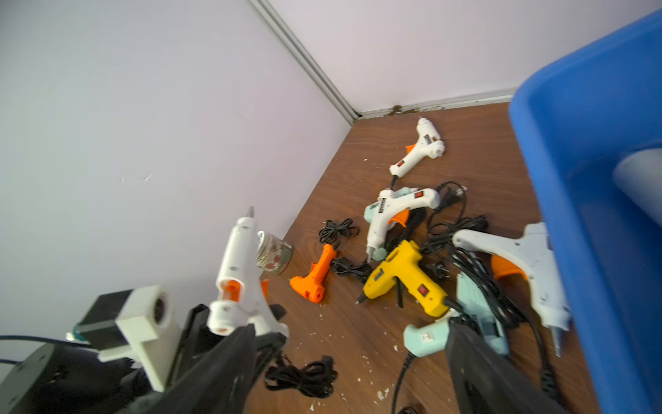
Operator: How distant is the surface at 281,22 from the surface at 328,37 (cm)?
Robot: 14.6
Operator: What's the depth to the surface at 563,135 (cm)?
Robot: 25.2
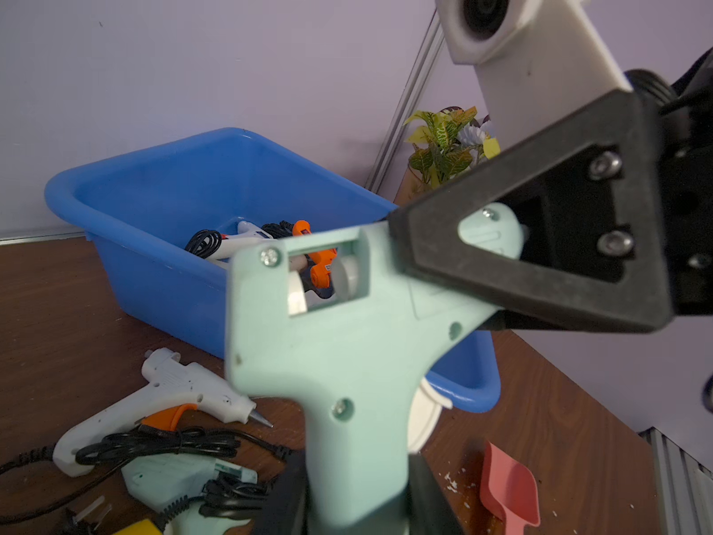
Operator: How distant is the surface at 526,518 from the surface at 414,365 (cm)?
Robot: 31.5
Operator: What's the depth to the surface at 209,43 (cm)?
Robot: 36.6
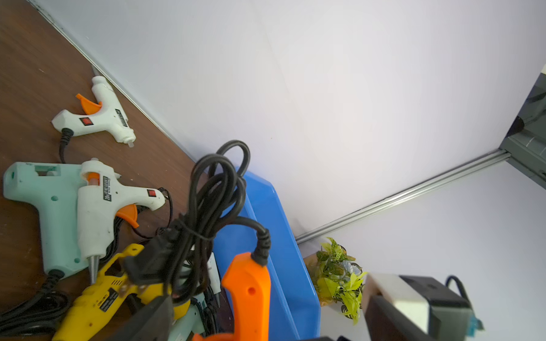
Operator: How distant is the surface at 432,71 from the surface at 223,59 (cm)?
Robot: 50.6
Operator: What's the depth to the surface at 211,89 (cm)?
Robot: 46.2
